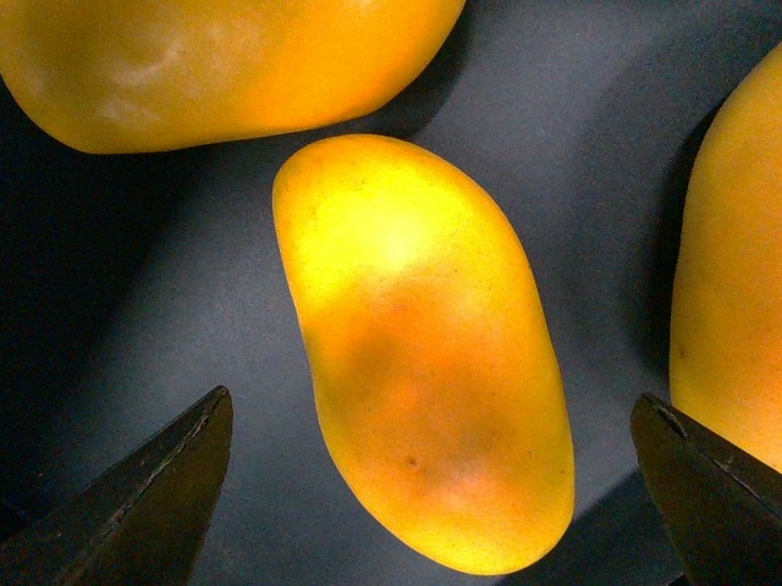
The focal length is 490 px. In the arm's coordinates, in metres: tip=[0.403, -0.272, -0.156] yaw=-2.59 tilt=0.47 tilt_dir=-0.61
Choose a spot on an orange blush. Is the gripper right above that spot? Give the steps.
Orange blush: pixel (422, 348)
Spot straight below the gripper: (431, 401)
Error right in the picture ≈ -0.002 m
Error up in the picture ≈ 0.012 m
Picture right, in the arm's axes = (cos(yaw), sin(yaw)) = (cos(-2.59), sin(-2.59)) = (-0.852, -0.524)
Picture up, in the arm's axes = (-sin(yaw), cos(yaw)) = (0.524, -0.852)
Move = error right · picture right + error up · picture up = -0.002 · (-0.852, -0.524) + 0.012 · (0.524, -0.852) = (0.008, -0.009) m
Goal = tip + move = (0.403, -0.272) + (0.008, -0.009) = (0.411, -0.281) m
Length of the move = √(0.008² + (-0.009)²) = 0.012 m
Lined up (within 0.02 m)? 0.012 < 0.02, so yes
